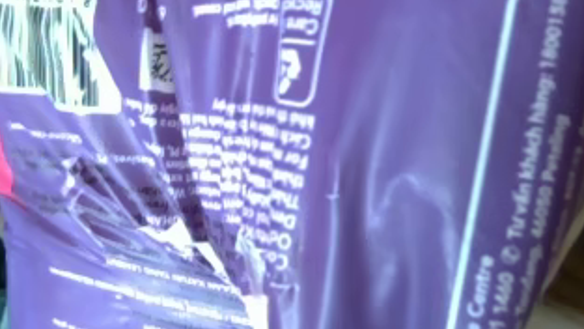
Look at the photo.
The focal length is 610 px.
1. Compute the depth of the spot at pixel (x=482, y=221) in camera coordinates. Round it. Reply in plain English.
I'd say 2 inches.
